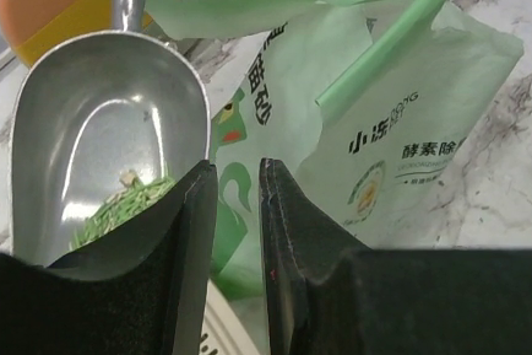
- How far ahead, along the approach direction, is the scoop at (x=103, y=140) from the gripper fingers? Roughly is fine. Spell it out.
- Fifty-three millimetres
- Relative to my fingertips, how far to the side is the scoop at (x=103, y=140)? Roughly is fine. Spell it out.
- Left by sixty-seven millimetres
